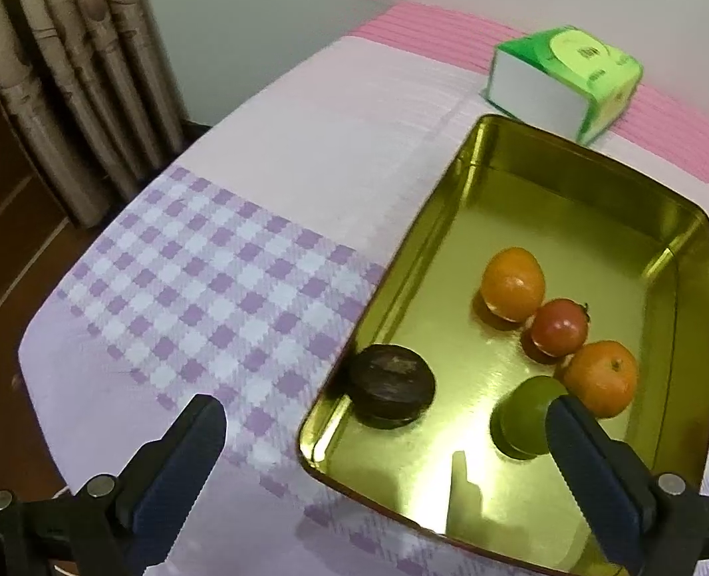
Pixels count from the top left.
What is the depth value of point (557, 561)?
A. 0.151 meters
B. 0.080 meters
A. 0.151 meters
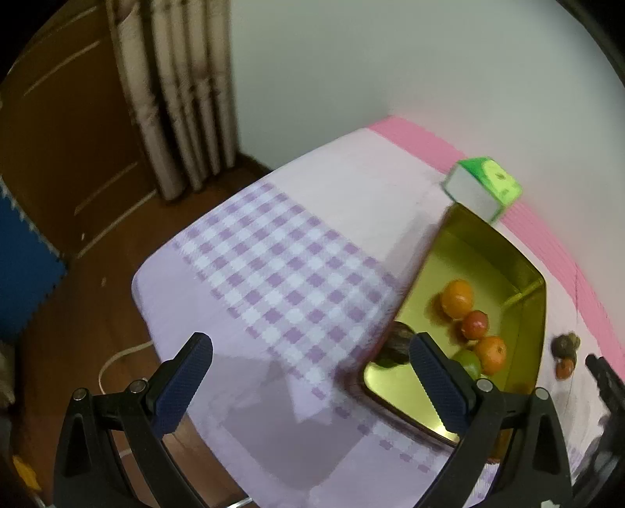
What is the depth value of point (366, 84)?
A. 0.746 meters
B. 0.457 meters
B. 0.457 meters
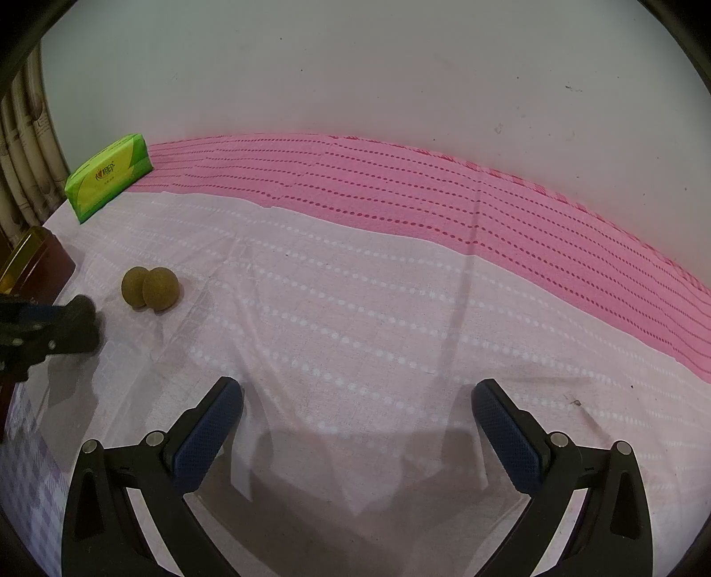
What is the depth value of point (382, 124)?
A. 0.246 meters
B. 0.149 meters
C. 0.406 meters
A. 0.246 meters
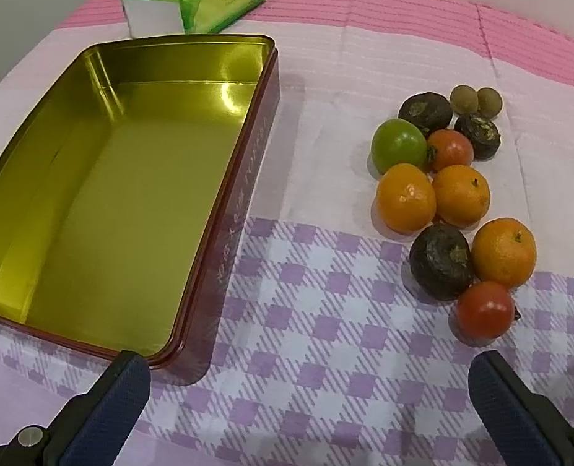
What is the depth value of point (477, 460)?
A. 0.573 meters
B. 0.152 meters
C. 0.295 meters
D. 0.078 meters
B. 0.152 meters
